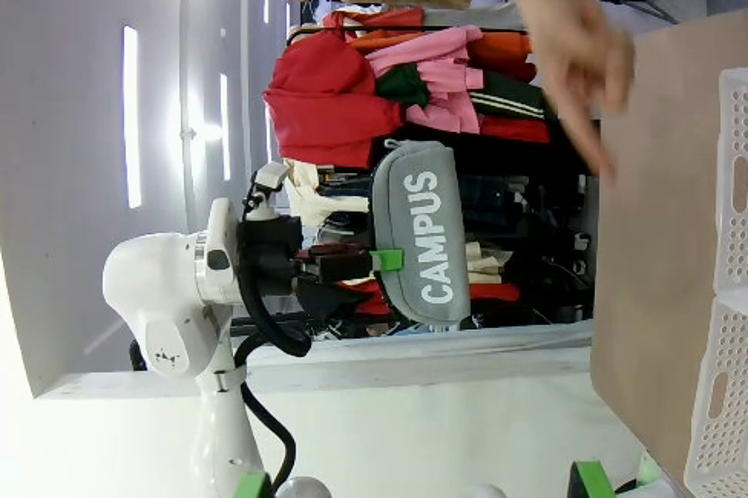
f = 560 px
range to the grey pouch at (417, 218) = 60.0 cm
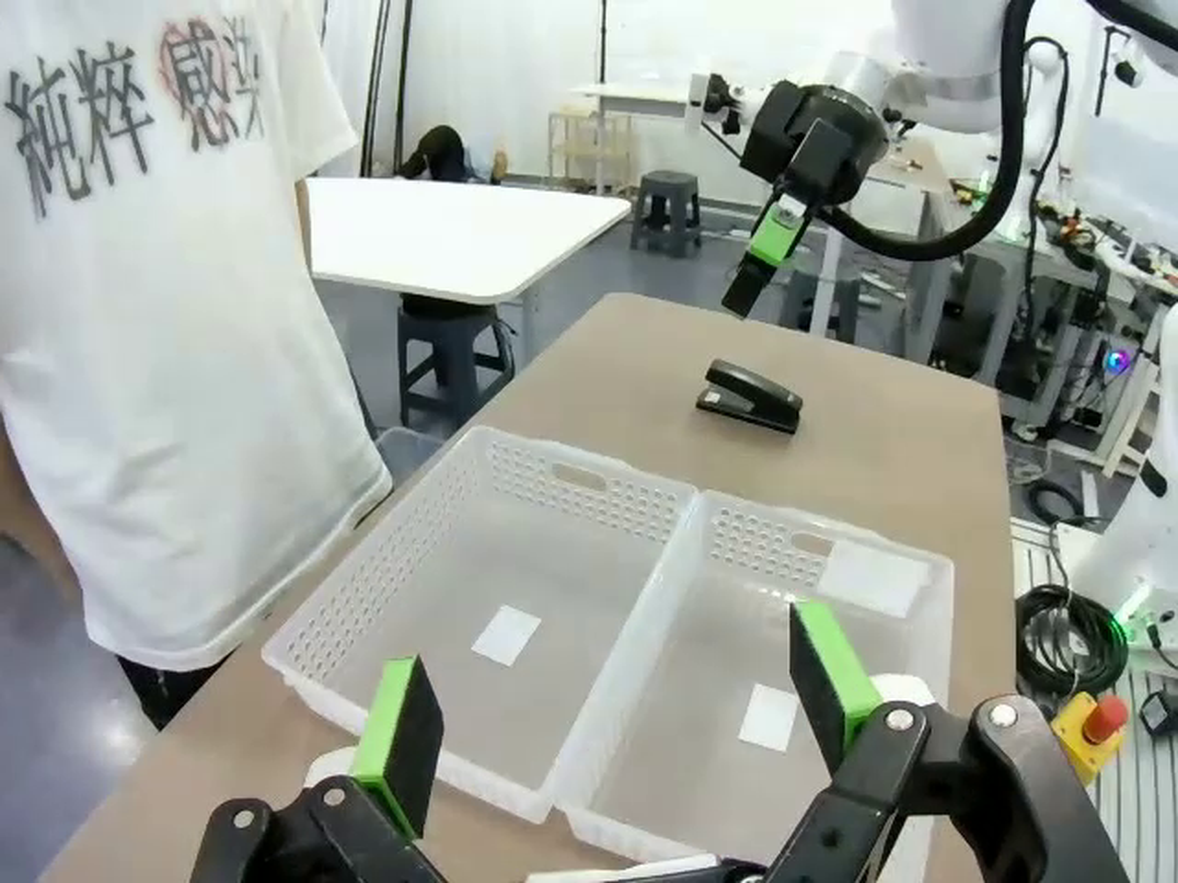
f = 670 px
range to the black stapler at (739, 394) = 72.7 cm
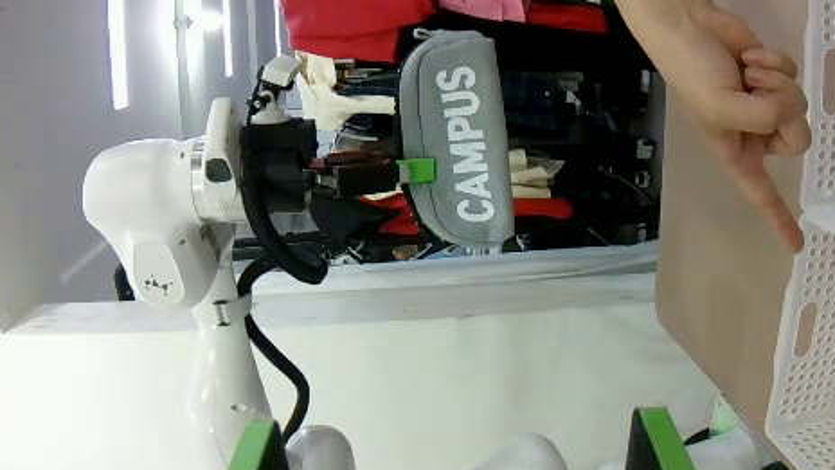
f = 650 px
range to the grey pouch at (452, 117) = 60.0 cm
